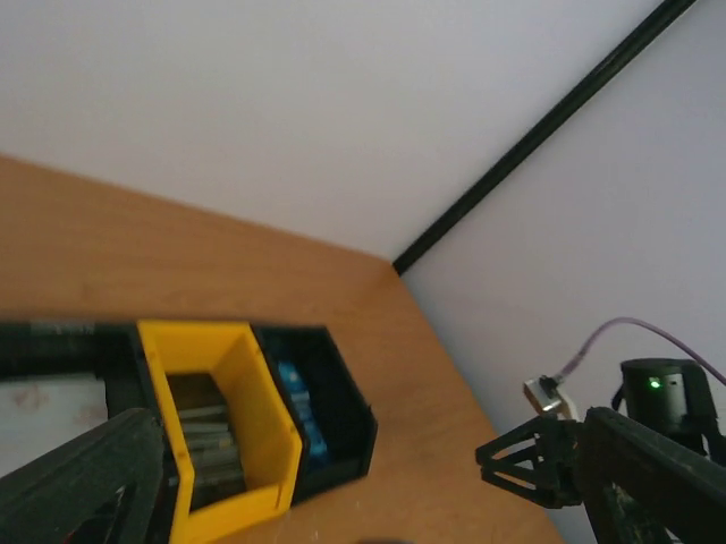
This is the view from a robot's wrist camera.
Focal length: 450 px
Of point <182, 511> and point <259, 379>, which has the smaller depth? Point <182, 511>
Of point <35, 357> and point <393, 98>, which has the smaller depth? Point <35, 357>
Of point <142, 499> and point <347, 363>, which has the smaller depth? Point <142, 499>
